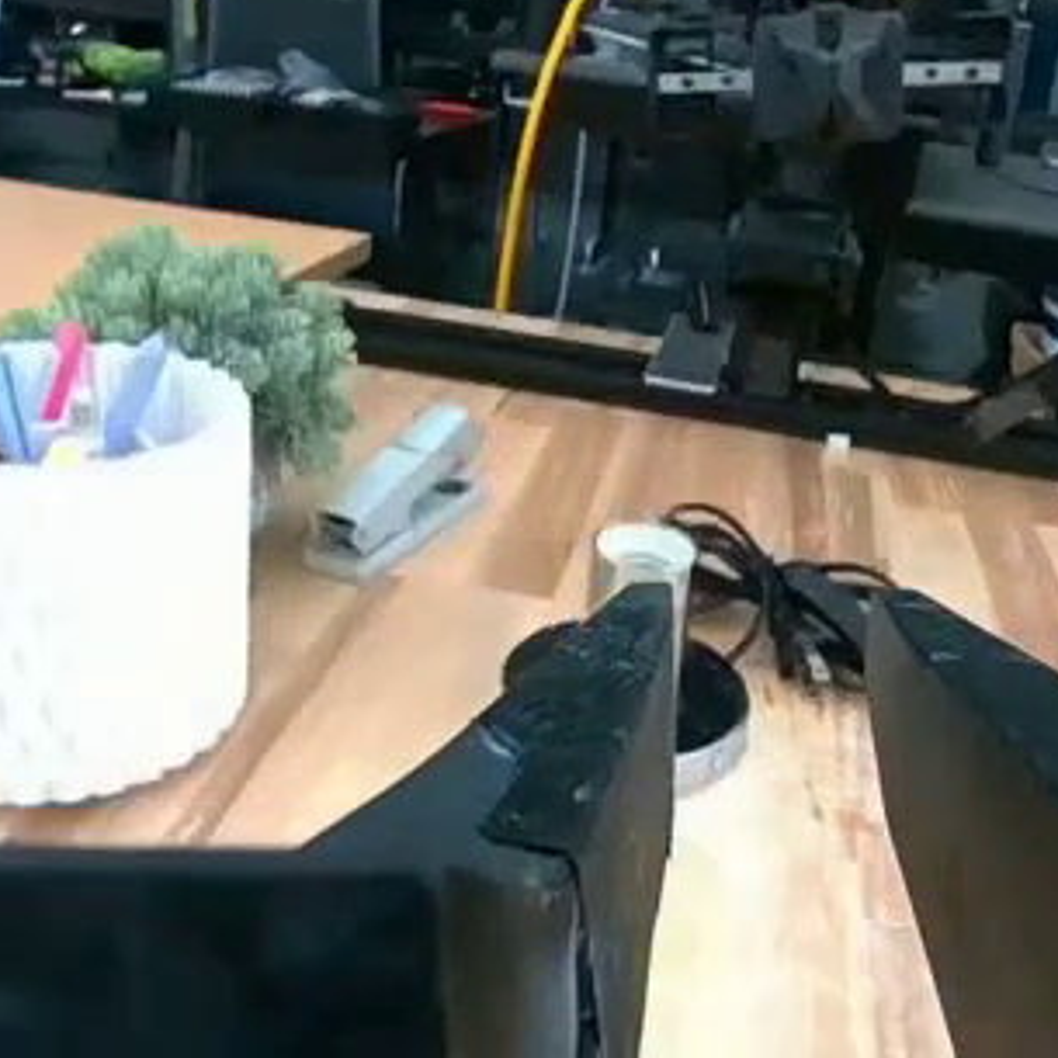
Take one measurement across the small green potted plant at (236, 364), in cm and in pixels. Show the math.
Real size ≈ 13.0 cm
Endpoints: (84, 257), (339, 436)
Apparent size = √((339 - 84)² + (436 - 257)²) = 312 px
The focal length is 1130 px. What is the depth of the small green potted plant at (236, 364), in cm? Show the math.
Depth = focal length × real size / apparent size = 1130 × 13.0 / 312 = 47.1 cm
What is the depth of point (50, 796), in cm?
35.0
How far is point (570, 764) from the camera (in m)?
0.07
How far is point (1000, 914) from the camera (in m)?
0.07
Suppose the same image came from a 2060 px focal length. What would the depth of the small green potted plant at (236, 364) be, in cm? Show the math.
Depth = focal length × real size / apparent size = 2060 × 13.0 / 312 = 85.8 cm
